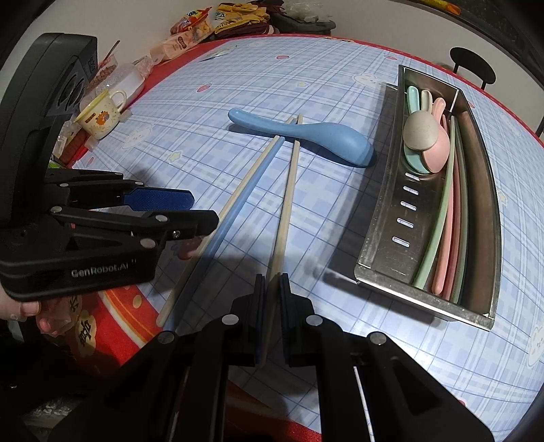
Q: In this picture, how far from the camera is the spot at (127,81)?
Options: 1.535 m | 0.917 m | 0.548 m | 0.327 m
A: 0.327 m
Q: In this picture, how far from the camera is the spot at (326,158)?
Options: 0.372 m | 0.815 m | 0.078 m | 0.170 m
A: 0.170 m
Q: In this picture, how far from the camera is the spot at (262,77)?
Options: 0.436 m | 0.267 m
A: 0.267 m
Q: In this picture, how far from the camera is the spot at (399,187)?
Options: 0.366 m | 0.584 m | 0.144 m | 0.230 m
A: 0.144 m
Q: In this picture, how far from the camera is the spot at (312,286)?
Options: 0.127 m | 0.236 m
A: 0.127 m
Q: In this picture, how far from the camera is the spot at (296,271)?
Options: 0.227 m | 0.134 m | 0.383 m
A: 0.134 m
